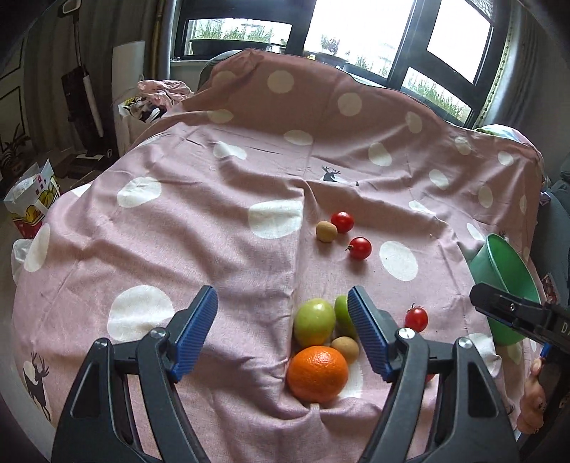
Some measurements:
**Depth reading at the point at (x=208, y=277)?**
~19.9 centimeters

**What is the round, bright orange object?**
It is an orange.

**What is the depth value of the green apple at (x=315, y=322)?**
~16.1 centimeters

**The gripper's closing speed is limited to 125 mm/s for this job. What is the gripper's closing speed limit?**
125 mm/s

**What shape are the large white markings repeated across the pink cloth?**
Dots

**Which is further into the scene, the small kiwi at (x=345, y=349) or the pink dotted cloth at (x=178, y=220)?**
The pink dotted cloth

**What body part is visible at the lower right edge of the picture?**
Hand

